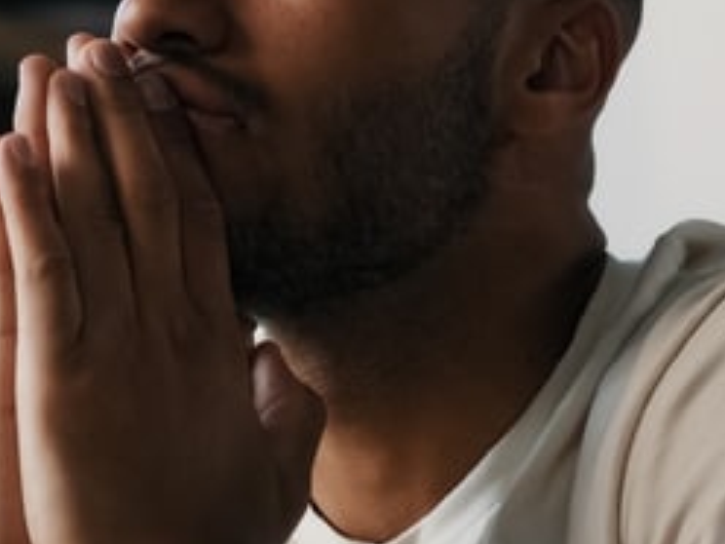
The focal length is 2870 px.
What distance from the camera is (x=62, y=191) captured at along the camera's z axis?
124cm

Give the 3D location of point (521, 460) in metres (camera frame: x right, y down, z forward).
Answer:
(0.07, 0.09, 1.37)

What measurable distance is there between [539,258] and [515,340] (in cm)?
5

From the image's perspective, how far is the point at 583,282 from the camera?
1.46 meters

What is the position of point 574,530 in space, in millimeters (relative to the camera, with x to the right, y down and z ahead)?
(94, 115, 1297)

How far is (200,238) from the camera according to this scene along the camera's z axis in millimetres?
1269

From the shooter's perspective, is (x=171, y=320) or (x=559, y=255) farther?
(x=559, y=255)

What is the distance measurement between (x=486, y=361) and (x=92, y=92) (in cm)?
28

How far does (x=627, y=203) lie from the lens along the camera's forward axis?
280 centimetres

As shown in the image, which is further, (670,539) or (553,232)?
(553,232)

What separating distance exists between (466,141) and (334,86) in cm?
10

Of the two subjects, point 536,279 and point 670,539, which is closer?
point 670,539

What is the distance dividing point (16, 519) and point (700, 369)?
1.00 ft

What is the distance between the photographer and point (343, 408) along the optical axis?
1.45 meters

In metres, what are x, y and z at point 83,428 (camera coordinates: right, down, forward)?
(-0.12, 0.07, 1.19)

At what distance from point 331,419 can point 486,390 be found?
0.26 feet

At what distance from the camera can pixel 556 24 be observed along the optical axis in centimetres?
147

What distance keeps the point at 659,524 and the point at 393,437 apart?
244 mm

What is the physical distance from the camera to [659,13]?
2.80 m

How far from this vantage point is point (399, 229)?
56.1 inches

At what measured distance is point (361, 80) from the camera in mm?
1380
